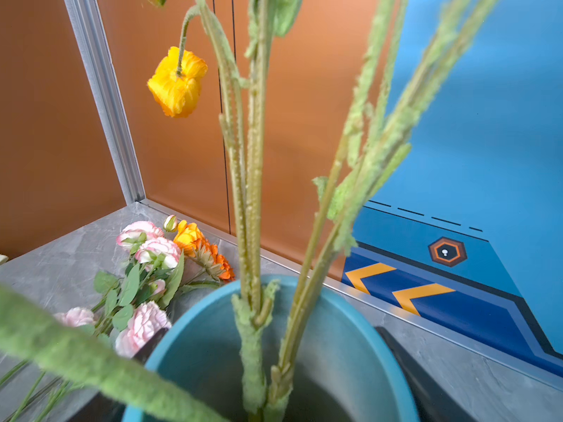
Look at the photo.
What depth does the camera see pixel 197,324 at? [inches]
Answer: 3.2 inches
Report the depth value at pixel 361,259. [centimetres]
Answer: 43.1 centimetres
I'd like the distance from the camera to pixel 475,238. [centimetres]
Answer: 33.2 centimetres
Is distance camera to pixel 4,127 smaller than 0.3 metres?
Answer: No
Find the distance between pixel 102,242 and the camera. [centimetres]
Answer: 49.8 centimetres
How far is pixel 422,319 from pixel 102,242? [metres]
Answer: 0.626 metres
